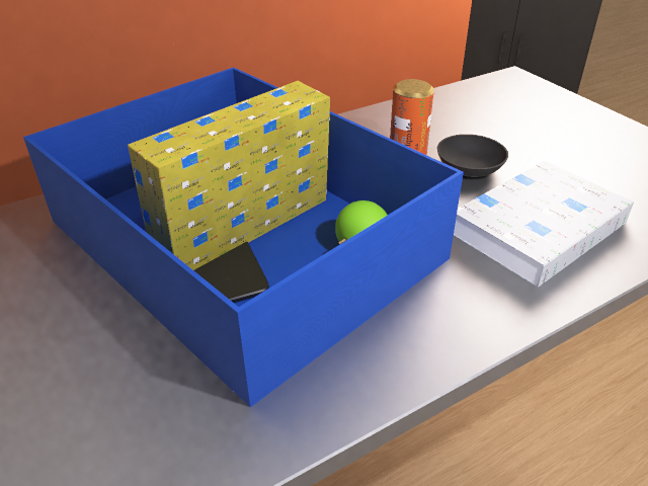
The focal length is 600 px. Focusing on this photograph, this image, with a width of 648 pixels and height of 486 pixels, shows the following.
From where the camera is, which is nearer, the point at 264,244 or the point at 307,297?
the point at 307,297

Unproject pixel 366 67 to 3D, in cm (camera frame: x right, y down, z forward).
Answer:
(8.3, -34.9, 118.6)

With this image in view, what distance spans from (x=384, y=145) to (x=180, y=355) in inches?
12.83

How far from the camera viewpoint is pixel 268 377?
543mm

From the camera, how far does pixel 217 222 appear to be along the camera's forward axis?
0.666 m

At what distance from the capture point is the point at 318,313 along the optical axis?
1.819ft

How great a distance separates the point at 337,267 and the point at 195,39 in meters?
0.603

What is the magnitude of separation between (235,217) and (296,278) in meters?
0.203

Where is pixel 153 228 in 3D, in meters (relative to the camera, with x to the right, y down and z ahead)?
(-0.184, -0.016, 0.653)

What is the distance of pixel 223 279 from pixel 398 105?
32.0 centimetres

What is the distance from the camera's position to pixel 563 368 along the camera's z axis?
164.5 cm

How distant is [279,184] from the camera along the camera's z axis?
27.97 inches

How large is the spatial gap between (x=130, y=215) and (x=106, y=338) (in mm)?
213

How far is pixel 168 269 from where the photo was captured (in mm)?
541

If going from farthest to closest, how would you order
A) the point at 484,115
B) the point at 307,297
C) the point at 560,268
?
the point at 484,115
the point at 560,268
the point at 307,297

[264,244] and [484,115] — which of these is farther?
[484,115]

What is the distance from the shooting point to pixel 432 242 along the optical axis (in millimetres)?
656

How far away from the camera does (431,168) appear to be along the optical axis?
658 mm

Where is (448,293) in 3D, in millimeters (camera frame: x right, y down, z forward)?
(138, 56, 660)

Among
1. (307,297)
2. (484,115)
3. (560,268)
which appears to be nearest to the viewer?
(307,297)

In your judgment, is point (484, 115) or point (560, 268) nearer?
point (560, 268)

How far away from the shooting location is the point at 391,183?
0.718 metres

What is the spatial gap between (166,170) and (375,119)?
49.3 cm
